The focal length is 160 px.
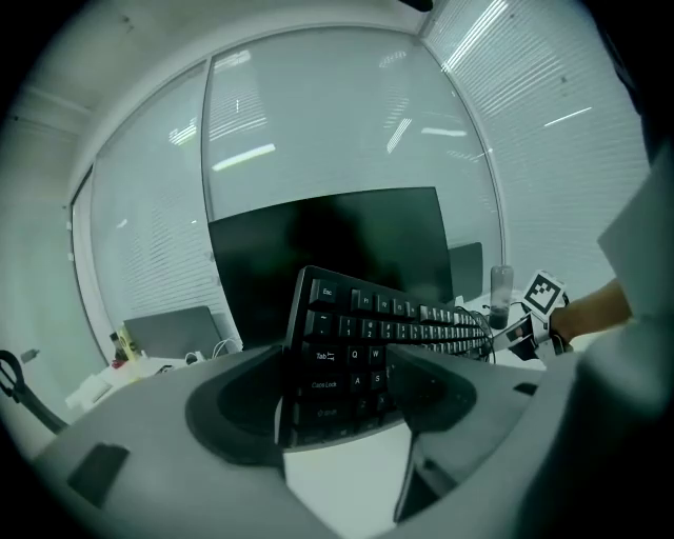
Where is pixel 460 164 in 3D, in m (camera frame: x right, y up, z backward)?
(0.535, 0.452, -0.508)

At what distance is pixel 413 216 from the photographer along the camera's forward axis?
0.391m

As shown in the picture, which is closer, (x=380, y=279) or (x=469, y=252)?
(x=380, y=279)

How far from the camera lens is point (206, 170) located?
449mm

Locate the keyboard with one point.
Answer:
(369, 337)

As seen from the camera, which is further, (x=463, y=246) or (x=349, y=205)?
(x=463, y=246)

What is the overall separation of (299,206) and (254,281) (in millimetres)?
185

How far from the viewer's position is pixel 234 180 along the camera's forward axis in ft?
1.542

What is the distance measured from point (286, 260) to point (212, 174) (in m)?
0.516

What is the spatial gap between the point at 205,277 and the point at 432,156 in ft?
3.294

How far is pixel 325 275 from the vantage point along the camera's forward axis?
0.360 feet

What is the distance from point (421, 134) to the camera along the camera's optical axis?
480mm

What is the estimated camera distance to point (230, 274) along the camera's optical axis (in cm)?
29.7

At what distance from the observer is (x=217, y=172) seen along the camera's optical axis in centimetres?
45.7

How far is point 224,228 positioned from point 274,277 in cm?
14.8

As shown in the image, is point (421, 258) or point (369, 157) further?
point (369, 157)

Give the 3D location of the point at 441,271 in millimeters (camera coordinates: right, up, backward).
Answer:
(317, -5, -428)

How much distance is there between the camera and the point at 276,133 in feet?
1.479
